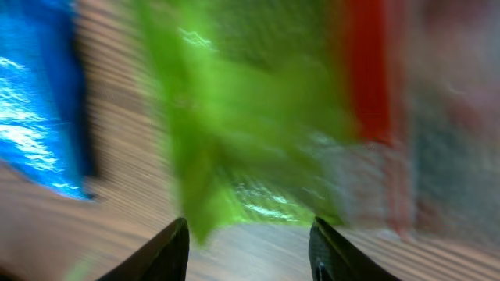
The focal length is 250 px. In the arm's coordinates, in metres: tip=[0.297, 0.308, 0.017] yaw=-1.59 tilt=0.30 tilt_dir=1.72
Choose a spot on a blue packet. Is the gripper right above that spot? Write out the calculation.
Blue packet: pixel (44, 151)
Spot straight below the gripper: (261, 197)
Offset right in the image ≈ -0.097 m
Offset up in the image ≈ 0.017 m
Image right, in the arm's axes = (cos(yaw), sin(yaw)) = (cos(-1.59), sin(-1.59)) = (-0.019, -1.000)
Image up, in the arm's axes = (-sin(yaw), cos(yaw)) = (1.000, -0.019)
Move = offset right * image right + offset up * image up = -0.097 * (-0.019, -1.000) + 0.017 * (1.000, -0.019) = (0.019, 0.097) m
Target = tip + move = (0.297, 0.308) + (0.019, 0.097) = (0.316, 0.405) m
Length of the move = sqrt(0.019^2 + 0.097^2) = 0.099 m
Lined up (within 0.02 m)? 0.099 >= 0.02, so no
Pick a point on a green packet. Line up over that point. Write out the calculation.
Green packet: pixel (251, 97)
Spot straight below the gripper: (261, 197)
Offset right in the image ≈ -0.005 m
Offset up in the image ≈ 0.045 m
Image right, in the arm's axes = (cos(yaw), sin(yaw)) = (cos(-1.59), sin(-1.59)) = (-0.019, -1.000)
Image up, in the arm's axes = (-sin(yaw), cos(yaw)) = (1.000, -0.019)
Move = offset right * image right + offset up * image up = -0.005 * (-0.019, -1.000) + 0.045 * (1.000, -0.019) = (0.045, 0.004) m
Target = tip + move = (0.297, 0.308) + (0.045, 0.004) = (0.342, 0.312) m
Length of the move = sqrt(0.045^2 + 0.004^2) = 0.045 m
Lined up before moving (within 0.02 m)? 0.045 >= 0.02, so no
